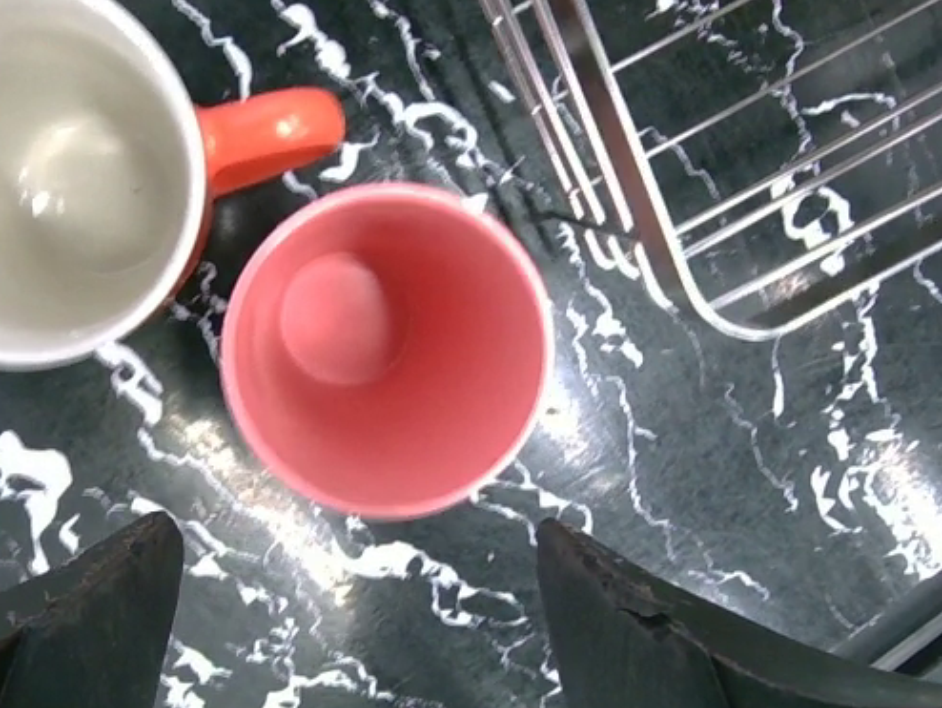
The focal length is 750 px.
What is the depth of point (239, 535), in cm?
29.0
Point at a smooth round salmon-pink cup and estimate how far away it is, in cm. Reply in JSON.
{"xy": [388, 355], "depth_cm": 27.6}
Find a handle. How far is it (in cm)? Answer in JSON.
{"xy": [264, 136], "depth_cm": 17.6}
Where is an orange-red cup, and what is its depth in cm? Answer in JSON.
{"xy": [18, 208], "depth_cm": 24.3}
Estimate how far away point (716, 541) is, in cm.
32.0
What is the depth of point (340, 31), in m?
0.25
